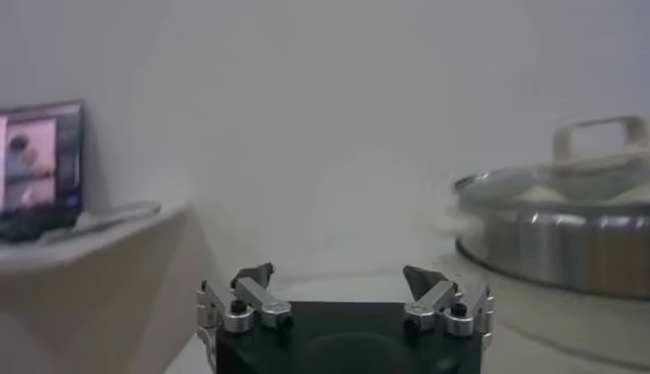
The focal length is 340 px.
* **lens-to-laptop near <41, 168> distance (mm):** 731
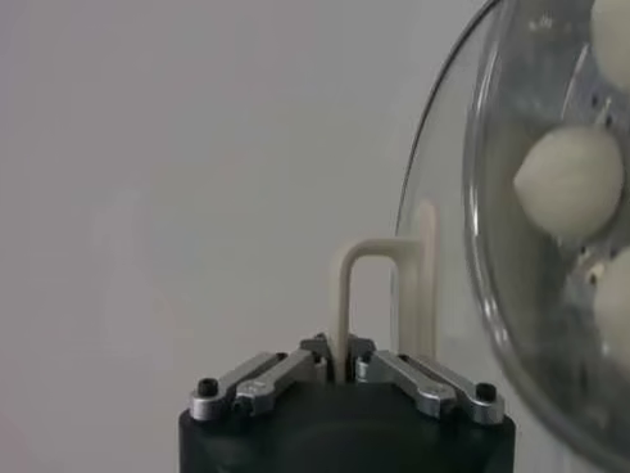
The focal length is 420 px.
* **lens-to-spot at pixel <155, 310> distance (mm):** 521
